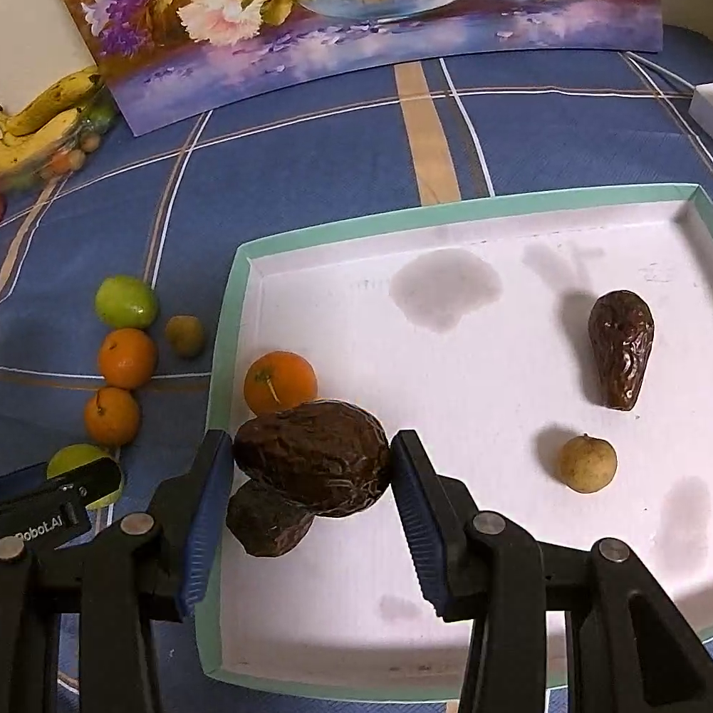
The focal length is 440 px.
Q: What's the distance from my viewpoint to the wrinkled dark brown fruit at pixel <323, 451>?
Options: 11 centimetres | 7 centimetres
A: 11 centimetres
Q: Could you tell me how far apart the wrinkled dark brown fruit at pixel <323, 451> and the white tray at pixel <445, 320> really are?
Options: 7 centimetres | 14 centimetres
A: 14 centimetres
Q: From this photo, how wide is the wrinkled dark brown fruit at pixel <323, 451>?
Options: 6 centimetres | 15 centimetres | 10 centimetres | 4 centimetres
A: 4 centimetres
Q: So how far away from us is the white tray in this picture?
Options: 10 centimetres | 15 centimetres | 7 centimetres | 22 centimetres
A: 22 centimetres
